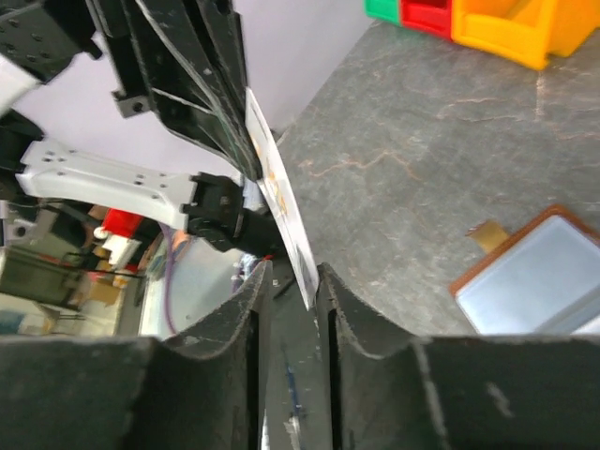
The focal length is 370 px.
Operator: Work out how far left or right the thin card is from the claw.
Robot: Maybe 0.8 cm to the left.
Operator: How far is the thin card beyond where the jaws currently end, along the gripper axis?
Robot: 3.9 cm from the fingertips.
